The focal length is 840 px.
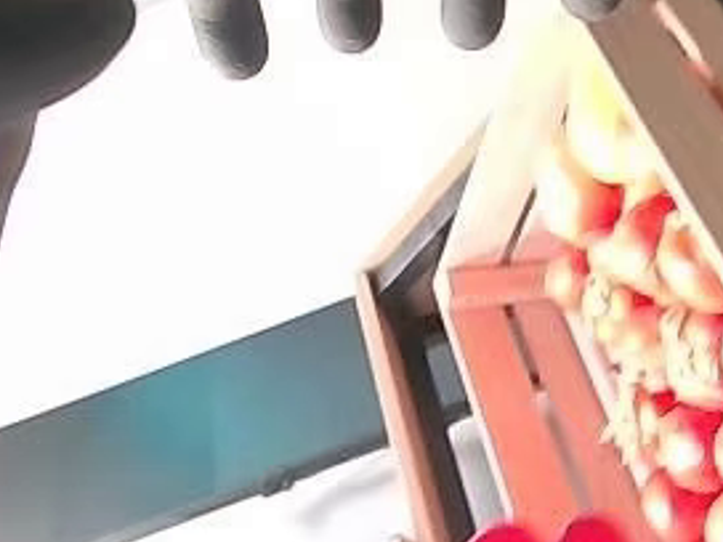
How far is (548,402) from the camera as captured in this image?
0.786 m

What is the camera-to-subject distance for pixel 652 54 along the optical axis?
531mm

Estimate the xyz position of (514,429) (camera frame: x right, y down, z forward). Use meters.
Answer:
(0.142, 0.146, 0.769)

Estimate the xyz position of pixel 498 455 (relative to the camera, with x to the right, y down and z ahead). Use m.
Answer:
(0.124, 0.167, 0.754)

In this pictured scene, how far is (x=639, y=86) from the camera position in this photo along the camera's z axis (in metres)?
0.505

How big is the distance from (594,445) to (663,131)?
372 mm

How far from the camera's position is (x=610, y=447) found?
757mm

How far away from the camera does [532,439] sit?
2.502 feet

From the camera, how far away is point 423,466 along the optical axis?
80.5 cm

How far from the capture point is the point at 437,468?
81.1cm

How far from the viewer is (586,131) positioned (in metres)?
0.601

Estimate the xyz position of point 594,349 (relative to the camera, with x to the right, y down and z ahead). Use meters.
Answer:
(0.229, 0.077, 0.813)

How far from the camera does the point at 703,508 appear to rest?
593 millimetres
